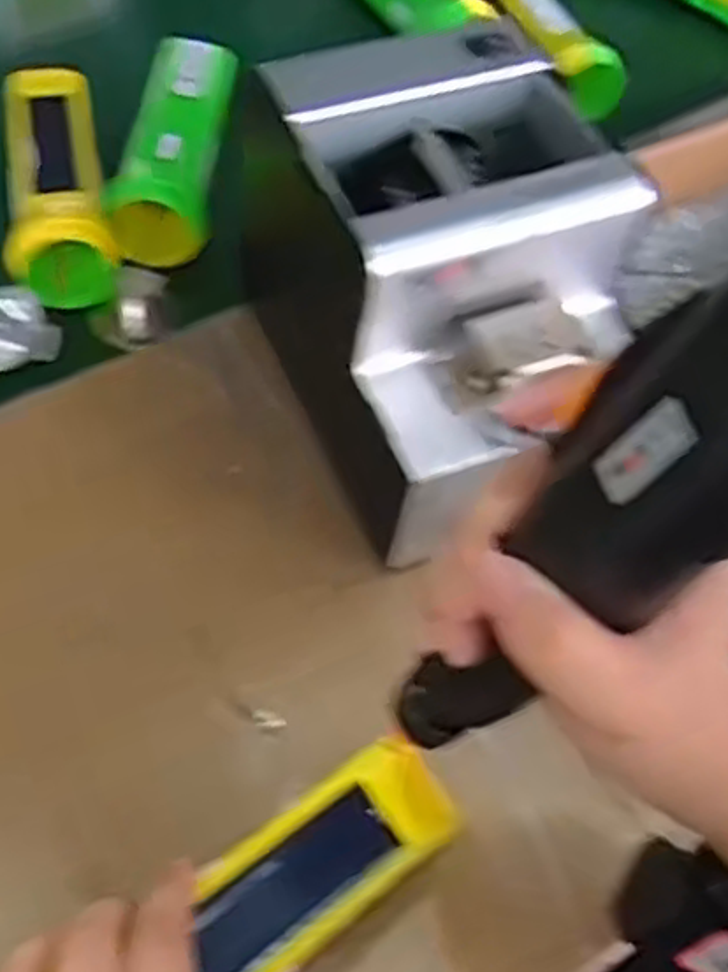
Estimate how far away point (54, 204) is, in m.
0.58
